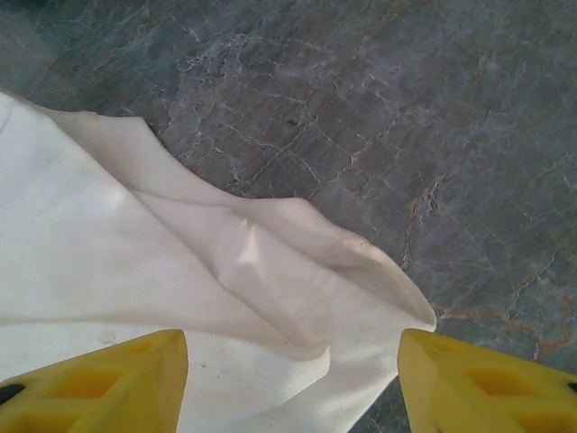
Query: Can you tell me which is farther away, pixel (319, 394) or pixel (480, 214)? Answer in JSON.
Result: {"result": "pixel (480, 214)"}
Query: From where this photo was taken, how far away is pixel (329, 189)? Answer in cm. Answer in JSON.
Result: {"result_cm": 18.1}
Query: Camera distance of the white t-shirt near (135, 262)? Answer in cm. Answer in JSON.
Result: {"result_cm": 17.3}
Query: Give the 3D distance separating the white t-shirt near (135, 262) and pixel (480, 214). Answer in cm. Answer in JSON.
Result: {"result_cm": 16.8}
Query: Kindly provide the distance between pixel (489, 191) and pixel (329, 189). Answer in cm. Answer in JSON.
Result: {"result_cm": 7.7}
